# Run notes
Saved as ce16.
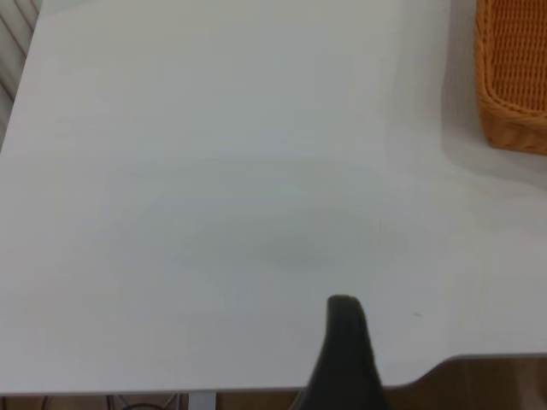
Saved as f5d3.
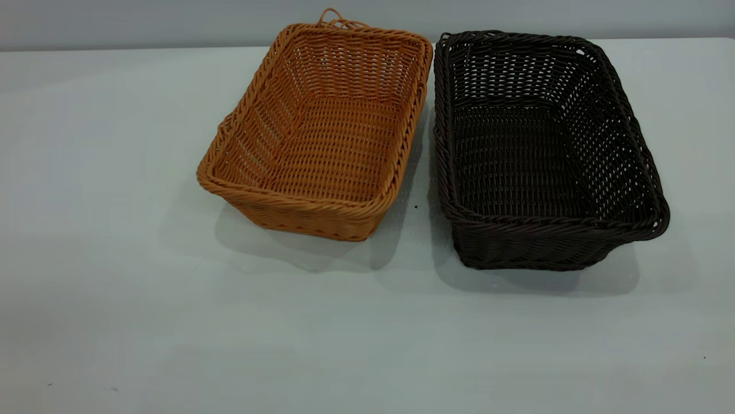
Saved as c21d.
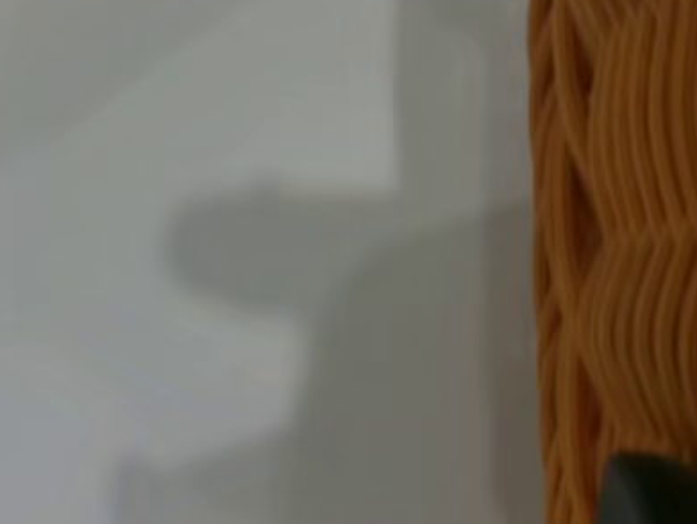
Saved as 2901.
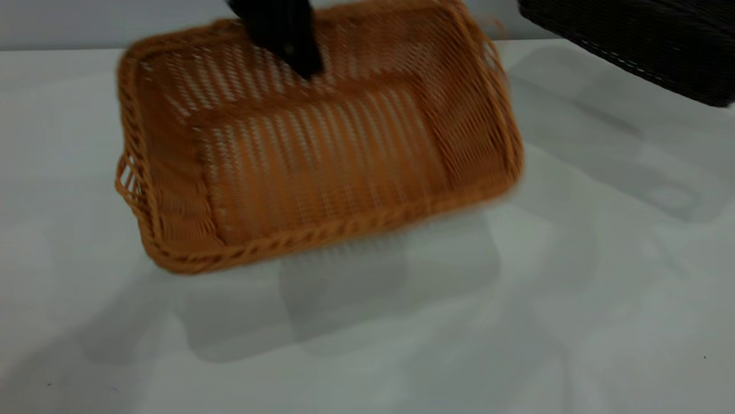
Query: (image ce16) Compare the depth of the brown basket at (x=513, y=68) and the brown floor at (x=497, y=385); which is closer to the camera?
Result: the brown basket
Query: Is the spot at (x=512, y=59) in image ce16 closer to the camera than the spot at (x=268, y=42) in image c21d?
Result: nope
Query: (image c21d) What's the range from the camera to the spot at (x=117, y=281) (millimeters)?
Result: 283 mm
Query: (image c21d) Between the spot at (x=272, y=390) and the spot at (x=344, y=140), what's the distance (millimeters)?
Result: 67 mm
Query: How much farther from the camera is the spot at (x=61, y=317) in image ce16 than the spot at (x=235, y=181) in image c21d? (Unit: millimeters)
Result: 204 mm
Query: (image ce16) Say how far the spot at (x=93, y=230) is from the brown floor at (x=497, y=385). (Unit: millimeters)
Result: 911 mm
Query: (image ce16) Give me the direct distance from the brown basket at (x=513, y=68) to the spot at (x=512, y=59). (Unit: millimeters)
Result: 14 mm
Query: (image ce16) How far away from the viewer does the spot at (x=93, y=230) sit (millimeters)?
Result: 525 mm
